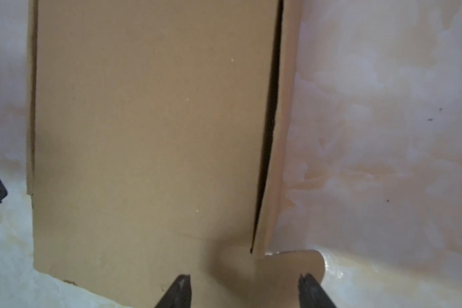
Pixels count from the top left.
Operator: Let me know the depth of the cardboard at (164, 61). Report lengths in meters.
Robot: 0.11 m or so.
Operator: How far do I shift left or right to line up with the cardboard at (164, 61)? Report lengths in meters.
Robot: Best guess: 0.04 m left.
Operator: In the end effector's frame, where vertically is the cardboard at (164, 61) compared with the gripper's line of pointing? Report lengths in meters.
Robot: I'd say 0.08 m up.
